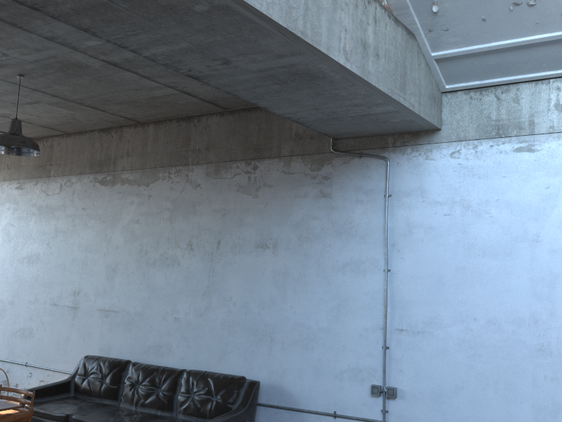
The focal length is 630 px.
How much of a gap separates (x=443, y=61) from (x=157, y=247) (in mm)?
3946

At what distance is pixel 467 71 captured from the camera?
5.41 m

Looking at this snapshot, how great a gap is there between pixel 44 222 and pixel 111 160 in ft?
4.85

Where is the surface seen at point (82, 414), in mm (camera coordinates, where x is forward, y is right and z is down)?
(6485, -2015, 2067)

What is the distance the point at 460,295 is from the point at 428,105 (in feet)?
5.48

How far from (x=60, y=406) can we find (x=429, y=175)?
4547 millimetres

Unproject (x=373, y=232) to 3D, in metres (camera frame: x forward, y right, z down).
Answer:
(5.94, 0.88, 0.20)

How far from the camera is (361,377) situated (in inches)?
230

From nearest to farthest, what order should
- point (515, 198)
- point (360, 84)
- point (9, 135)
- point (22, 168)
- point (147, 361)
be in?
point (360, 84) < point (515, 198) < point (9, 135) < point (147, 361) < point (22, 168)

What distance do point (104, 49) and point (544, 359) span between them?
14.5 feet

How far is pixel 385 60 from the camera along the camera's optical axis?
4.65 metres

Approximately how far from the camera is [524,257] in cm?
516

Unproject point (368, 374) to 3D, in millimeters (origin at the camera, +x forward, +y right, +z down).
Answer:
(5814, 811, 1502)

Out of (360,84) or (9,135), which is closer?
(360,84)

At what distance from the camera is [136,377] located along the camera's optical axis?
6886mm

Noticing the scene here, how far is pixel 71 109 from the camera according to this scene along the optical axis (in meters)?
7.33

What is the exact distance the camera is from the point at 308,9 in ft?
12.2

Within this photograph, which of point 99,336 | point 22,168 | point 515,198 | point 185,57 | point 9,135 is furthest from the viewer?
point 22,168

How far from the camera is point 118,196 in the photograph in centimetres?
792

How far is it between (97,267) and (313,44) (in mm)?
5225

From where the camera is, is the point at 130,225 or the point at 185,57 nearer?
the point at 185,57

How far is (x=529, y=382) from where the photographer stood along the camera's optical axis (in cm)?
505

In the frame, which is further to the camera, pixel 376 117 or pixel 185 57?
pixel 376 117
